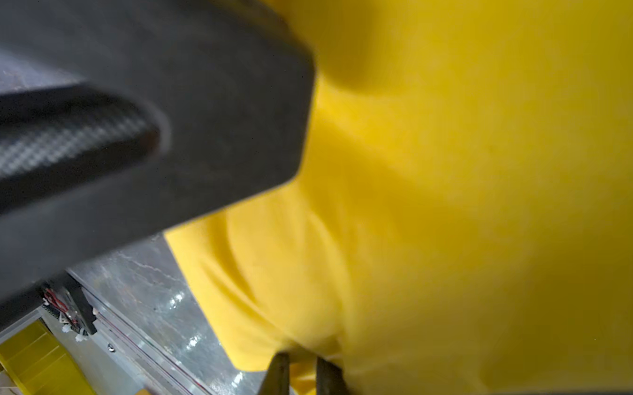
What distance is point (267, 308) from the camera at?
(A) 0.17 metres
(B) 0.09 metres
(B) 0.09 metres
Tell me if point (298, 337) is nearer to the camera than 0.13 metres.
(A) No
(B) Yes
(B) Yes
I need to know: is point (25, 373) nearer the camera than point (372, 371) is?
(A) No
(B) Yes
(A) No
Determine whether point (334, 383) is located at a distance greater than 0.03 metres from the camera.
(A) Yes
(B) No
(A) Yes
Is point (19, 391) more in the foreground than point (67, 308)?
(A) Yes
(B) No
(B) No
